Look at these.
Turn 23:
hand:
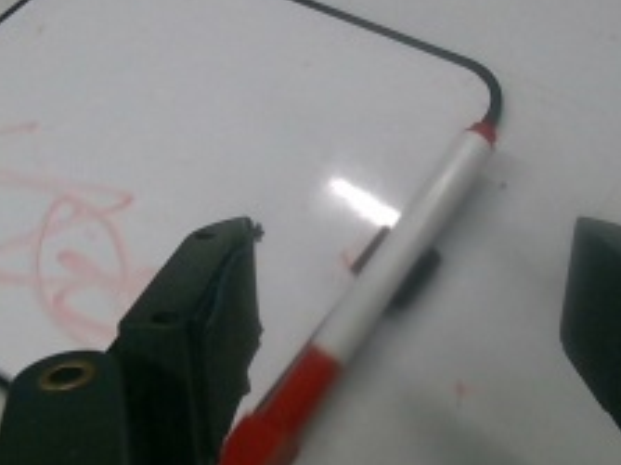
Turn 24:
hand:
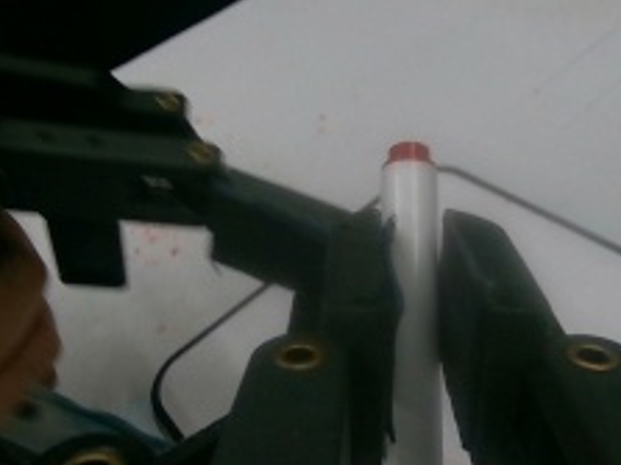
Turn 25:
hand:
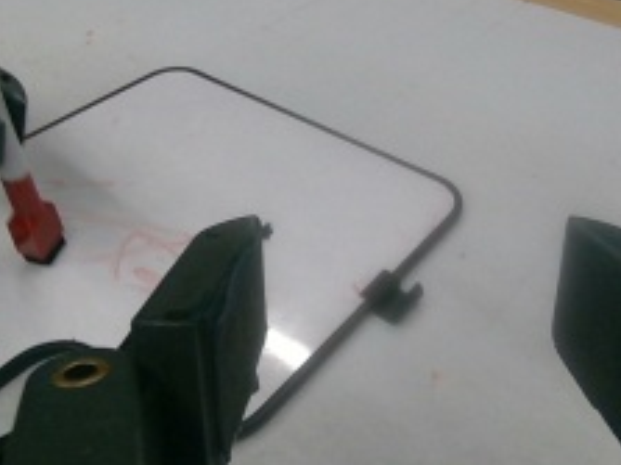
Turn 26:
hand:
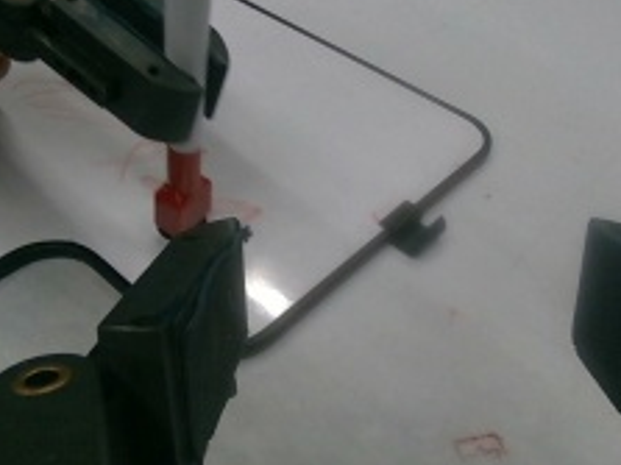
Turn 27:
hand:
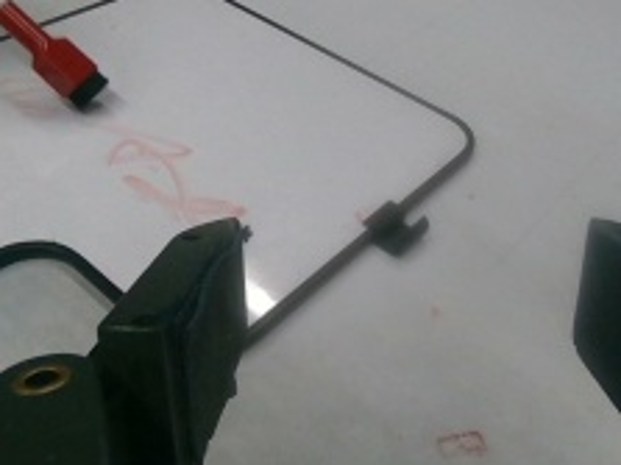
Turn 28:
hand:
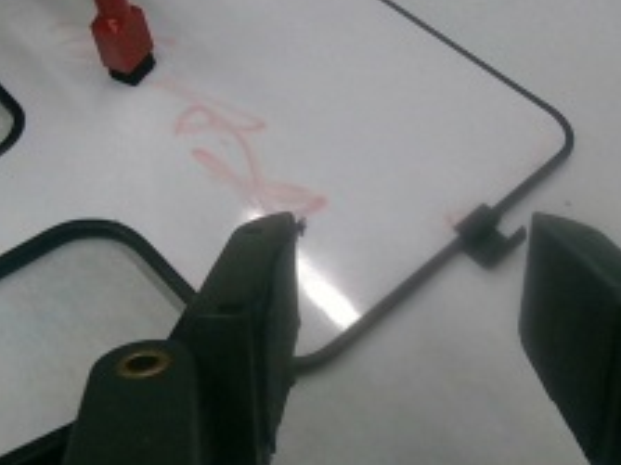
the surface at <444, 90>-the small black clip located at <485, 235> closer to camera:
The small black clip located at <485, 235>.
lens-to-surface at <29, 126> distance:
21 centimeters.
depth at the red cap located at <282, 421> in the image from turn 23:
14 centimeters.
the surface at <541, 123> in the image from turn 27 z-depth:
28 centimeters.
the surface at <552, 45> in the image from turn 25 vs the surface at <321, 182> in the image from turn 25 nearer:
The surface at <321, 182> in the image from turn 25.
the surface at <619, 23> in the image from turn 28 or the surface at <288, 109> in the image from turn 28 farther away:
The surface at <619, 23> in the image from turn 28.
